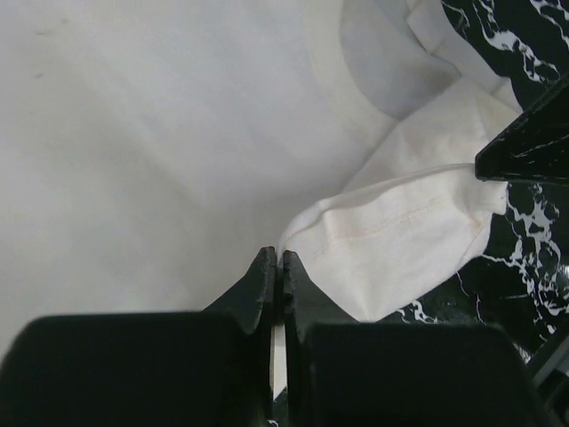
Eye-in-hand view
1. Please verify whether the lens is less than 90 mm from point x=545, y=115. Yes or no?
no
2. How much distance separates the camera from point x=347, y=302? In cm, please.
It's roughly 19.2 cm from the lens.
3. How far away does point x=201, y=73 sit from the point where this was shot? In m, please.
Roughly 0.217 m from the viewpoint.
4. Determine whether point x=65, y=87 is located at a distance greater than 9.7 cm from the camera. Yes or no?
yes
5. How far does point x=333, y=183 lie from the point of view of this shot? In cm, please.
I'd say 24.4 cm.
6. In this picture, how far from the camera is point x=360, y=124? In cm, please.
Roughly 24.7 cm.
